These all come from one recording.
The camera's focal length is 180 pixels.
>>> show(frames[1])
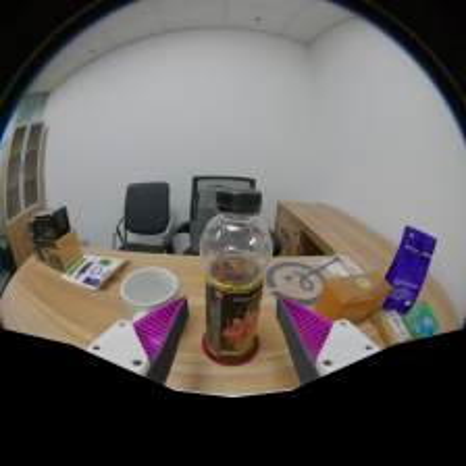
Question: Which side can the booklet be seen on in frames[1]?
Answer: left

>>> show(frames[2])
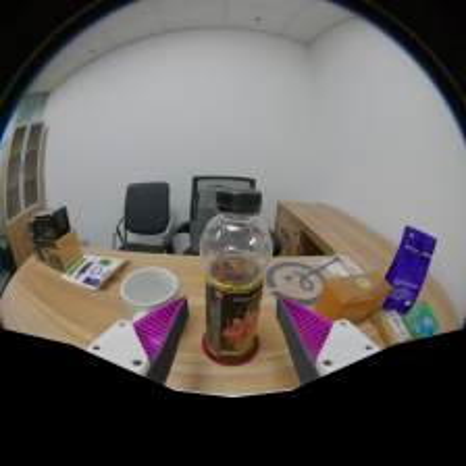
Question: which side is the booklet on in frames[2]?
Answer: left

